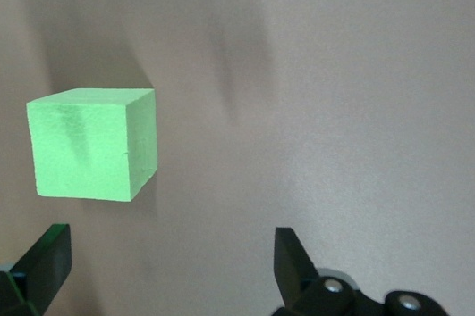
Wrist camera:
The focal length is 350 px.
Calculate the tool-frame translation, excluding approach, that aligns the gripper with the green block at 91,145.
Left: 1.9 in / up: 1.6 in

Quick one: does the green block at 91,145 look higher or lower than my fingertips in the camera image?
Higher

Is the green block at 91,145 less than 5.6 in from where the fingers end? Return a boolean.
True

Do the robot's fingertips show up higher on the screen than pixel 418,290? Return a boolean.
True

